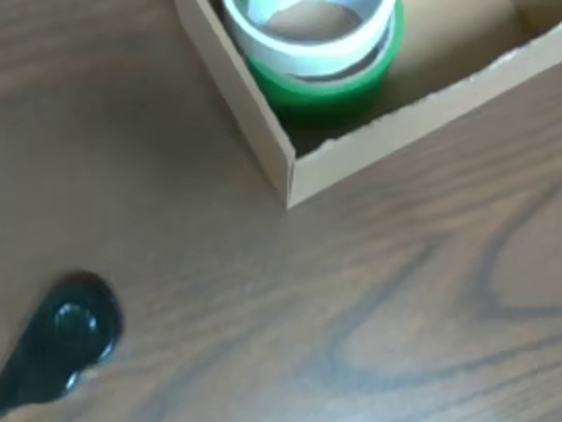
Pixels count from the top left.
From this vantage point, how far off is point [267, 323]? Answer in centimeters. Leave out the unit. 36.6
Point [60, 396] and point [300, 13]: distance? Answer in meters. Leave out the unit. 0.259
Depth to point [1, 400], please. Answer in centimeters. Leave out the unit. 34.5
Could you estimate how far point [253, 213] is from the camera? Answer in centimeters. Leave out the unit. 38.0
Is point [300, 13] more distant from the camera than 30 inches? No
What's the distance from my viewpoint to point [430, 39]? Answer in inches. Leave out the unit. 15.8
